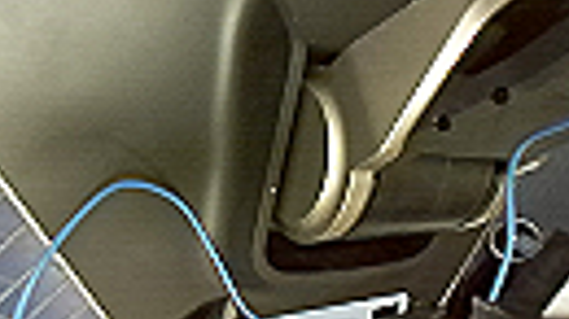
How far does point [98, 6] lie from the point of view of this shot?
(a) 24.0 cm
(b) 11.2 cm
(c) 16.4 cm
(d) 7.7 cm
(a)
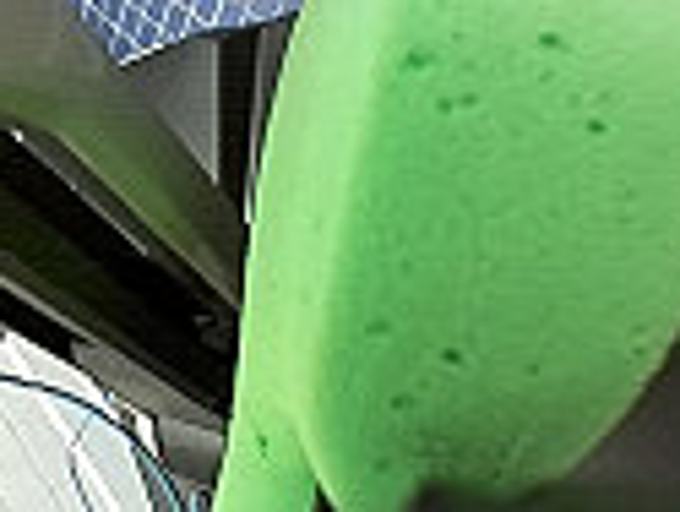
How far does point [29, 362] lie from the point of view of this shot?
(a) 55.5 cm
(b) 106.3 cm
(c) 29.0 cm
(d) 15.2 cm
(b)
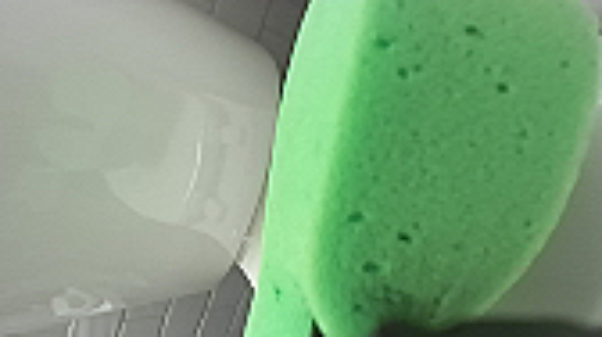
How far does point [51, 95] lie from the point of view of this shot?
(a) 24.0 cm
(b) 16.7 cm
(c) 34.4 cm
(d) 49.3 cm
(a)
